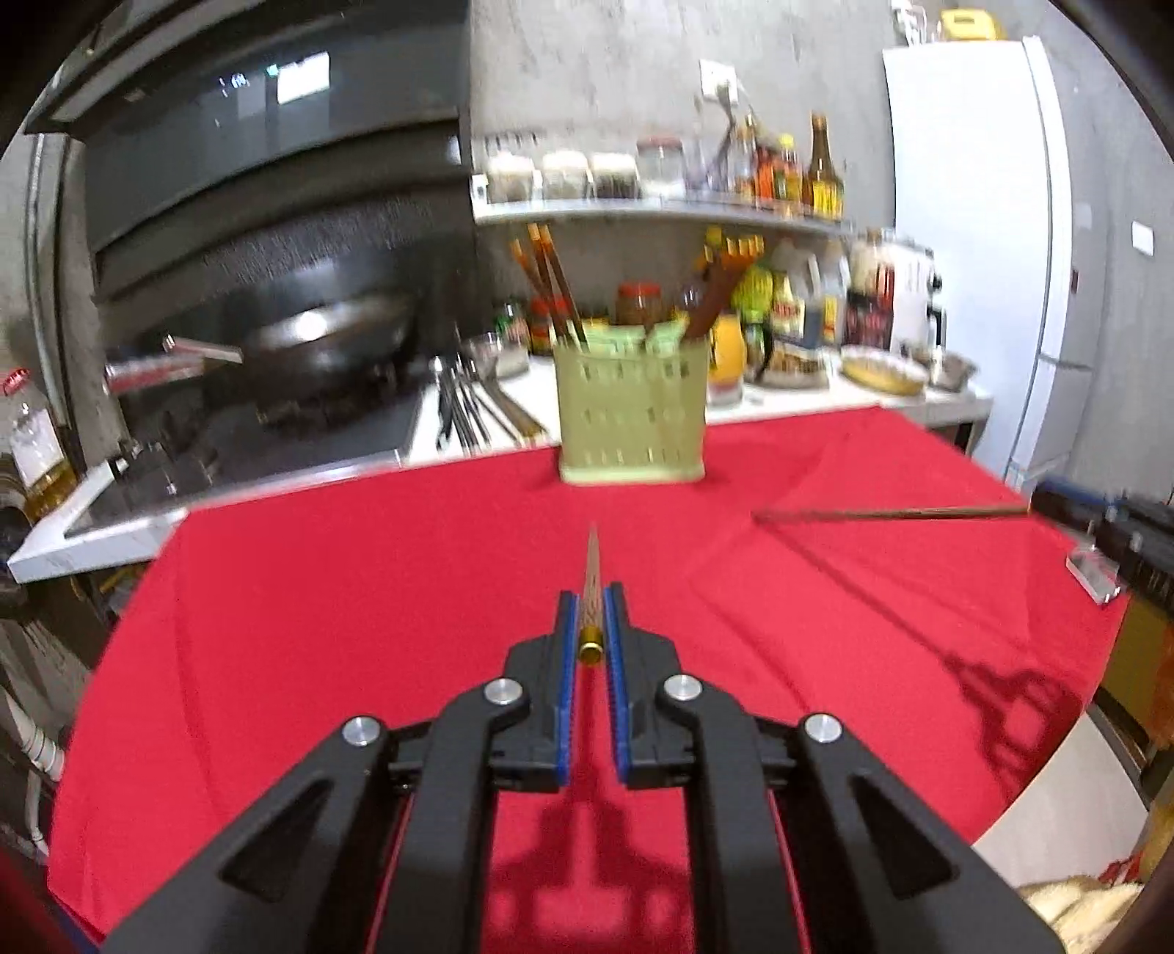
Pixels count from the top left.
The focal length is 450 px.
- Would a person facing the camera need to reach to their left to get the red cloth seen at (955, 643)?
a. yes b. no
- a.
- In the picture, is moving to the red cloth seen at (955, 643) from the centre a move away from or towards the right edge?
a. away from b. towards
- b.
